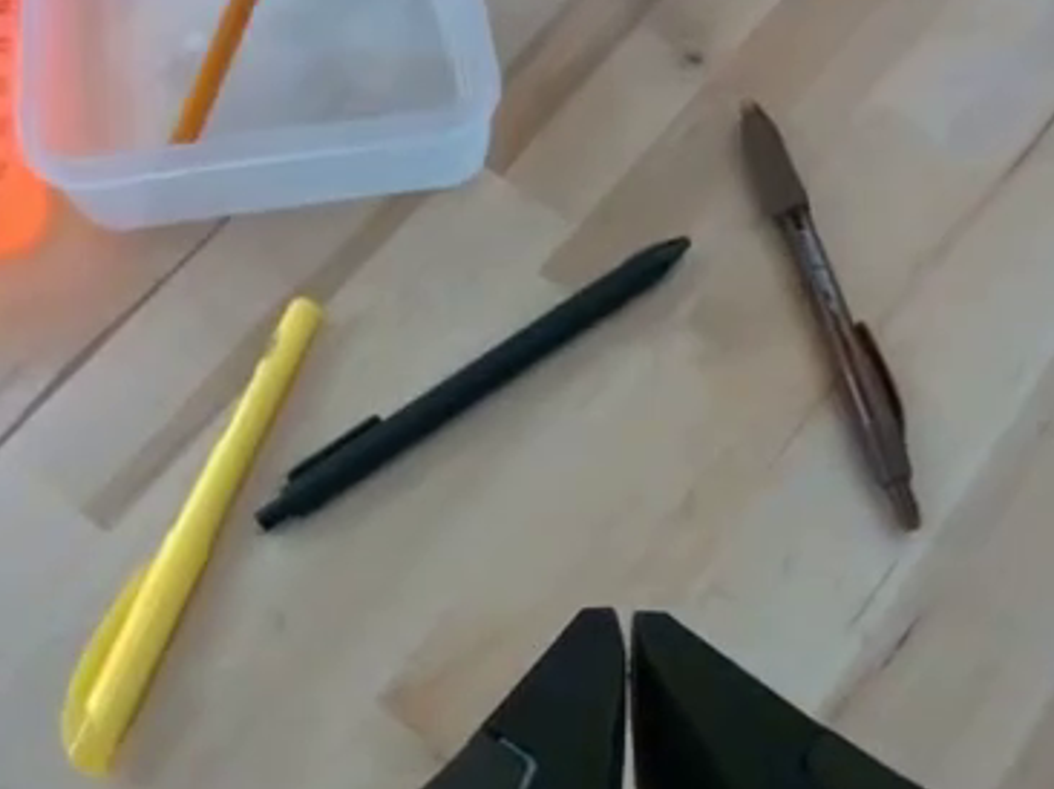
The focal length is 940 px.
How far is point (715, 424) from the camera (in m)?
0.259
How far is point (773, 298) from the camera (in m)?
0.272
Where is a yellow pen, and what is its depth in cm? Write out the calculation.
Location: (110, 681)
Edges: (72, 762), (286, 309)
Size in pixels = sqrt((286 - 72)^2 + (762 - 309)^2) = 501 px
True size ≈ 13.0 cm
Depth = focal length * true size / size in pixels = 940 * 13.0 / 501 = 24.4 cm
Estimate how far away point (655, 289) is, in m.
0.273
